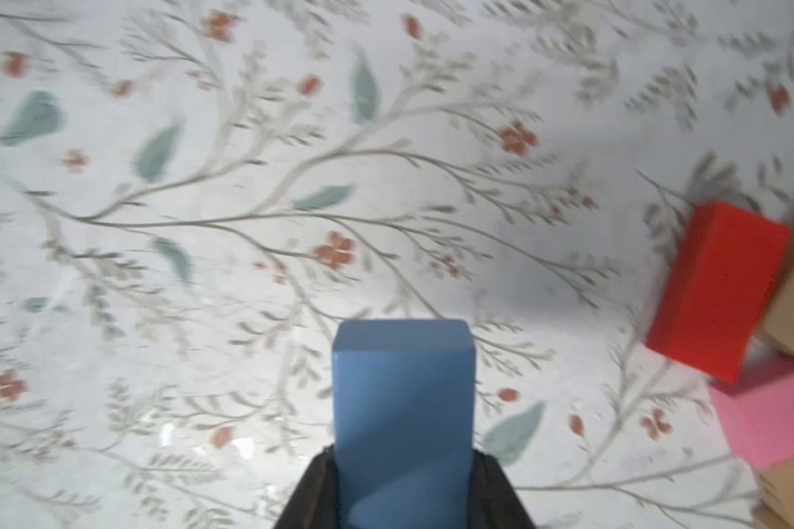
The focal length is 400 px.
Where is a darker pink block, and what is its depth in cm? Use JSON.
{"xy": [793, 407], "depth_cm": 15.4}
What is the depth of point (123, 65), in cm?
18.2
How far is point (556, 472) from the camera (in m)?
0.174
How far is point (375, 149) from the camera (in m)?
0.177
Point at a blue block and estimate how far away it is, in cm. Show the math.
Position in the image: (404, 364)
Edges: (337, 464), (472, 463)
Size in the image = sqrt((472 - 337)^2 + (464 - 463)^2) = 135 px
True size ≈ 2.8 cm
Distance = focal length * true size / size in the image = 400 * 2.8 / 135 = 8.3 cm
